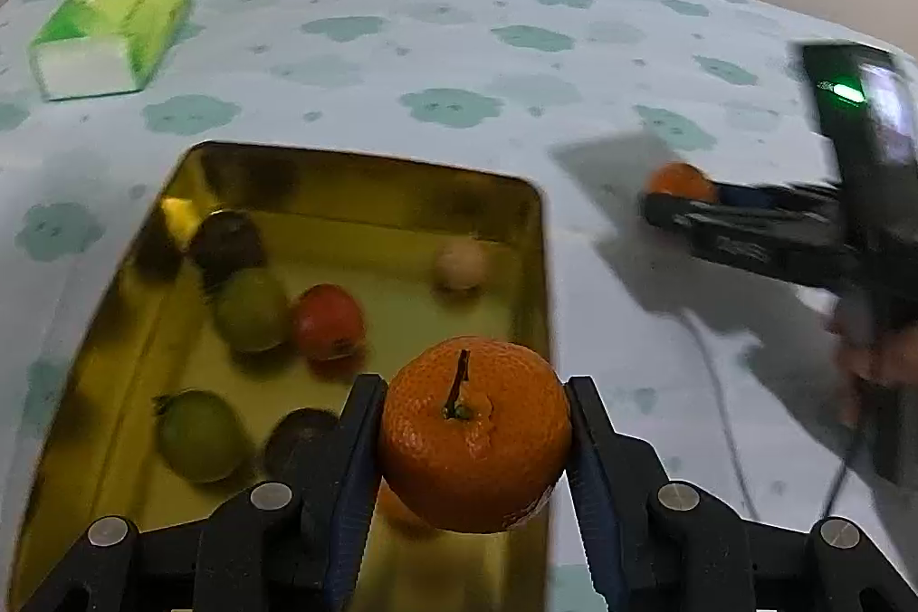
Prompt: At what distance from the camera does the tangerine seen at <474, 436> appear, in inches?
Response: 3.6

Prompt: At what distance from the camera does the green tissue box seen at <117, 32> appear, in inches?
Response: 12.2

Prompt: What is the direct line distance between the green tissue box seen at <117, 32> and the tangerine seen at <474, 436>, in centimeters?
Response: 37.5

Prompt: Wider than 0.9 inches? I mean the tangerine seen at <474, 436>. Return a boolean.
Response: True

